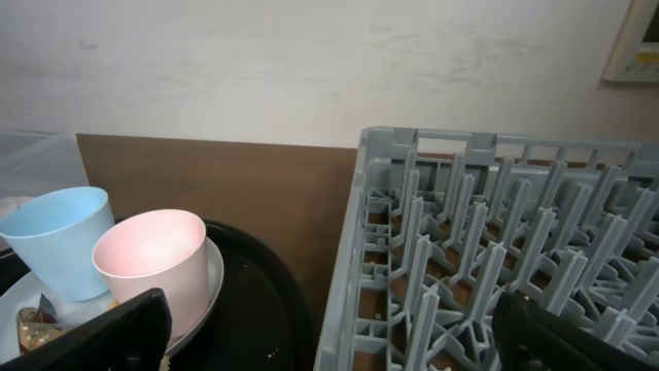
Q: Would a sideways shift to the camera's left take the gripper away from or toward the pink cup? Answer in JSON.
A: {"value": "toward"}
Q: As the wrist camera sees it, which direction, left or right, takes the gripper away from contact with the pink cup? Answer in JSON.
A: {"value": "right"}
